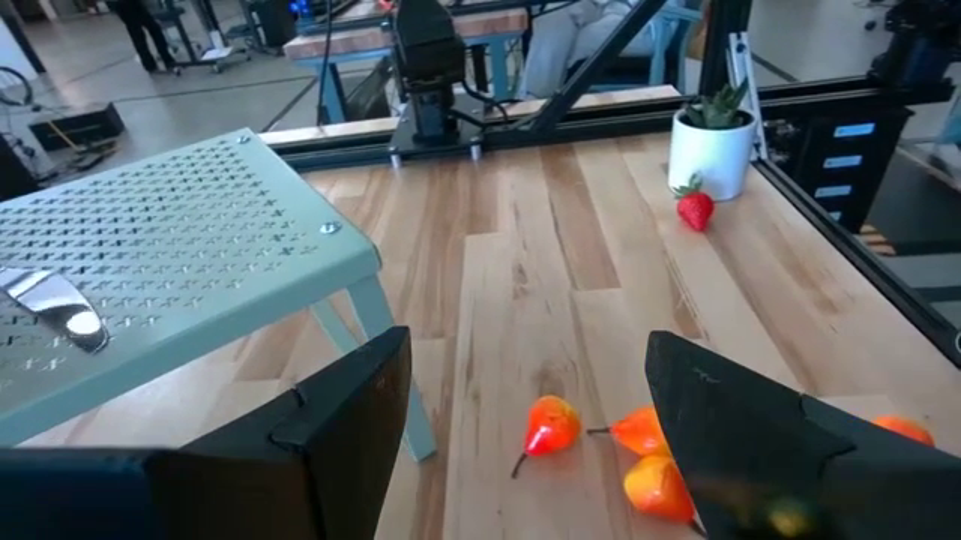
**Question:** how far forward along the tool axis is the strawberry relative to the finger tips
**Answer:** 33.8 cm

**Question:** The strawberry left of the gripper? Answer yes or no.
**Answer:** no

